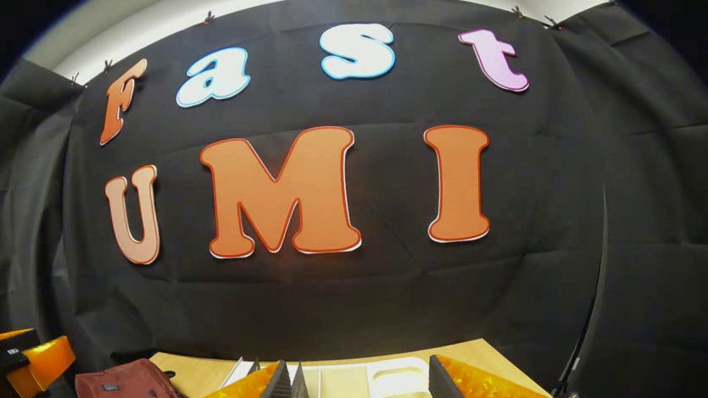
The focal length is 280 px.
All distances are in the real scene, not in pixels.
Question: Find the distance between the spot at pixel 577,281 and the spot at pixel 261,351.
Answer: 101.1 centimetres.

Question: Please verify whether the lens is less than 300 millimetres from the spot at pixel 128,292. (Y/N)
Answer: N.

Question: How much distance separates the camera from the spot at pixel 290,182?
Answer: 57.2 centimetres.

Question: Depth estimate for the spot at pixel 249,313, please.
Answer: 59.6 centimetres.

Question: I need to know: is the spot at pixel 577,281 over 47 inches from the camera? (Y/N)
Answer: N.

